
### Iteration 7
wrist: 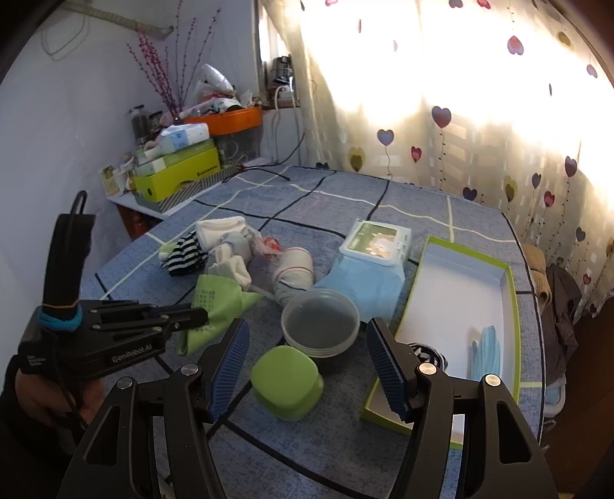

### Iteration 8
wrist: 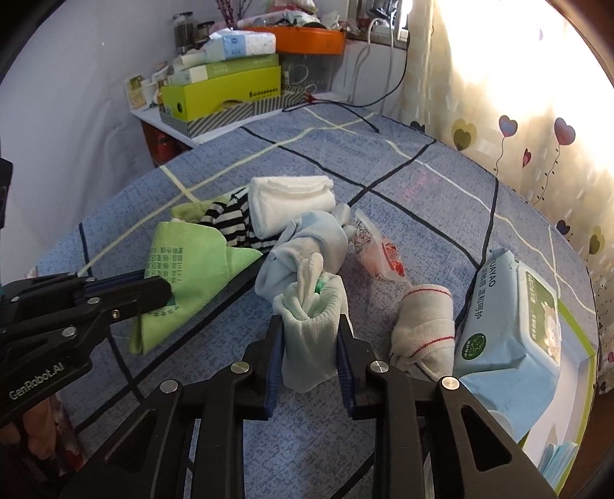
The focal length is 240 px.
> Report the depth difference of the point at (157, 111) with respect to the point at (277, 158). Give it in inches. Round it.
Roughly 8 in
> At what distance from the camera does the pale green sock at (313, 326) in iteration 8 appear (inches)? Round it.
Roughly 4 in
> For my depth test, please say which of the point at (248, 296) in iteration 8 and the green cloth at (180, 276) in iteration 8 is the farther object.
The point at (248, 296) in iteration 8
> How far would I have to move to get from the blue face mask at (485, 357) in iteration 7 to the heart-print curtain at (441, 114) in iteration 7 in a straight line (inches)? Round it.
Roughly 24 in
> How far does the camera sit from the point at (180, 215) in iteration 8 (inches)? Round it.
Roughly 7 in
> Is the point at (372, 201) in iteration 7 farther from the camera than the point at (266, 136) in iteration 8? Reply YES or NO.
YES
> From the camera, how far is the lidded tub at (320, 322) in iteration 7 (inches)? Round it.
Roughly 8 in
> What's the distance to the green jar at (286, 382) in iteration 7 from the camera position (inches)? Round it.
Roughly 6 in
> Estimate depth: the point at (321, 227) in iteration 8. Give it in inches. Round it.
Roughly 7 in
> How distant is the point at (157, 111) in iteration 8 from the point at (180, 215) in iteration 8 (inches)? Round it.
Roughly 25 in
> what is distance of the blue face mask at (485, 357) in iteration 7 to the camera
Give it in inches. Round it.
Roughly 7 in
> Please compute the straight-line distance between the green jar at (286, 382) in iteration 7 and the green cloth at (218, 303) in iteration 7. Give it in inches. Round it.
Roughly 4 in
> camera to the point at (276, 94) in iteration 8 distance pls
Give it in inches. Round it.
Roughly 20 in
